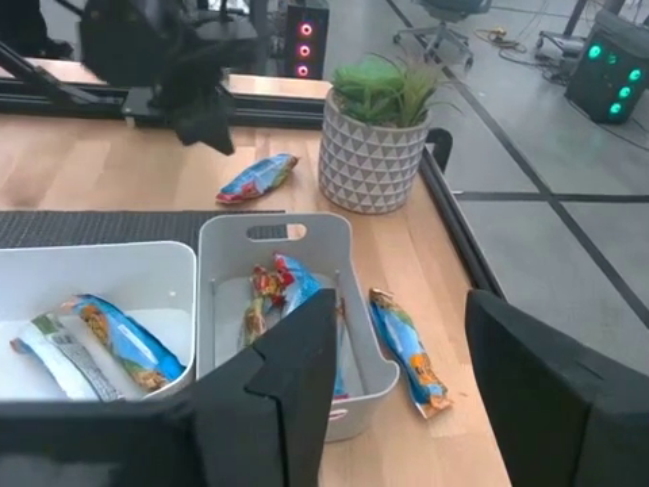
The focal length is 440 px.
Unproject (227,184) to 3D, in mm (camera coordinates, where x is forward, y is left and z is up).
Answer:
(553, 118, 73)

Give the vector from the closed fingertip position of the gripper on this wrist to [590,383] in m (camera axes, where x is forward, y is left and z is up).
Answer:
(-0.048, -0.018, -0.002)

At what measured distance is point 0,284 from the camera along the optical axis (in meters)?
0.37

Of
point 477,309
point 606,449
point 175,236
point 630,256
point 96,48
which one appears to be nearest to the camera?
point 606,449

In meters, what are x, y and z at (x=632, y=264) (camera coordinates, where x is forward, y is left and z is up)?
(1.929, -1.446, -0.099)

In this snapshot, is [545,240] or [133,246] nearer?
[133,246]

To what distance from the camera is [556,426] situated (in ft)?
0.21

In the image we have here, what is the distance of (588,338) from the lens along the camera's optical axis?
156.6 cm

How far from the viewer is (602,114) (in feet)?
10.44

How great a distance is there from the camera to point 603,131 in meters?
3.05

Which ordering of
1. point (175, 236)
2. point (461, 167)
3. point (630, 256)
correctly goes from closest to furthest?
point (175, 236) → point (630, 256) → point (461, 167)

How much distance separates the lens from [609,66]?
3.13 metres

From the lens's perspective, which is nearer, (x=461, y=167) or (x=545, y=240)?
(x=545, y=240)

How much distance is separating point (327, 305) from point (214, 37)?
0.41 meters

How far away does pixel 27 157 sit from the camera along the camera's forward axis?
22.81 inches

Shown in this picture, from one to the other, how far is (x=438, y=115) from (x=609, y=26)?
174.4 centimetres

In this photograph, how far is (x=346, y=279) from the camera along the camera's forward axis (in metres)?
0.43

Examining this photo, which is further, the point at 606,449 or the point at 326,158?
the point at 326,158

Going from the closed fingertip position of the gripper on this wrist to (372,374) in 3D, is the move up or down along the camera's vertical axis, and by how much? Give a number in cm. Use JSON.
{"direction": "down", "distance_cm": 9.0}

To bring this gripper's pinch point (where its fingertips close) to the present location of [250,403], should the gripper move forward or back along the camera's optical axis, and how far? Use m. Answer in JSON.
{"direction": "back", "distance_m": 0.053}

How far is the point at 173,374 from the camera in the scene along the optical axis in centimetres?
35.5

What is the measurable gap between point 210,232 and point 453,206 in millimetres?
329

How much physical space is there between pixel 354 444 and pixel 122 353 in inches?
7.80

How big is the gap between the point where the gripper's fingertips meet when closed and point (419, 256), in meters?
0.42

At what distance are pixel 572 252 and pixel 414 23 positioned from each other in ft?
10.75

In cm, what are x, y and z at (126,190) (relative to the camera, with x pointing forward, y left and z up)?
(55.3, 23.9, 6.5)

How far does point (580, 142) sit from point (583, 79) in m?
0.86
